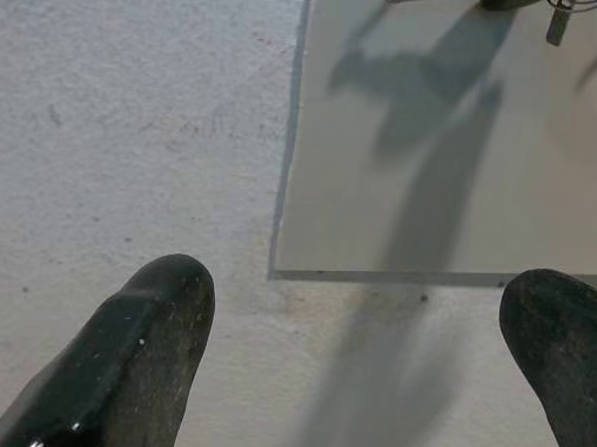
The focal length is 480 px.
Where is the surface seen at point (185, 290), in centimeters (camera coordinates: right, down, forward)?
(-2.1, 1.2, 8.7)

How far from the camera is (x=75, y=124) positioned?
0.21m

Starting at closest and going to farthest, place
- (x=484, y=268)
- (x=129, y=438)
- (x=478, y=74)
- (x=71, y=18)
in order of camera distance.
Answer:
(x=129, y=438) < (x=71, y=18) < (x=478, y=74) < (x=484, y=268)

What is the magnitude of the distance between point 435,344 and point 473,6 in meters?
0.19

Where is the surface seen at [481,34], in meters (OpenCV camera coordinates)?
(0.087, -0.091, 0.224)

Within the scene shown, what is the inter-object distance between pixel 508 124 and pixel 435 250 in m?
0.08

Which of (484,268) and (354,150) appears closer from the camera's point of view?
(354,150)

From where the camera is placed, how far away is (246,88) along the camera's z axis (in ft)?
0.70

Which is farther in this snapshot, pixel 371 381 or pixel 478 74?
pixel 371 381

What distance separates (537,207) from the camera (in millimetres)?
264

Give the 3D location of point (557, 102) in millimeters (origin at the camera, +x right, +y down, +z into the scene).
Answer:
(137, -64, 244)

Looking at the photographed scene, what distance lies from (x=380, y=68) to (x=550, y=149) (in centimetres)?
10.9

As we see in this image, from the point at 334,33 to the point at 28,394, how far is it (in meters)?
0.19

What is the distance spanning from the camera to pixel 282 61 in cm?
21.4

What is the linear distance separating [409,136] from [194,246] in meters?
0.12

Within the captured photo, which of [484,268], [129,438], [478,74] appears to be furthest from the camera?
[484,268]

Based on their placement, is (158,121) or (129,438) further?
(158,121)

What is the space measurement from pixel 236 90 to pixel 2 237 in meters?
0.12

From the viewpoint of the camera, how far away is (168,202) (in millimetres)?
225

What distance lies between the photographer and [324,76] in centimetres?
21.8

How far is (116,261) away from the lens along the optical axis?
22.9cm

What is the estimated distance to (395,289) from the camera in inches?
10.45

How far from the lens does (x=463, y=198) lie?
25.3cm
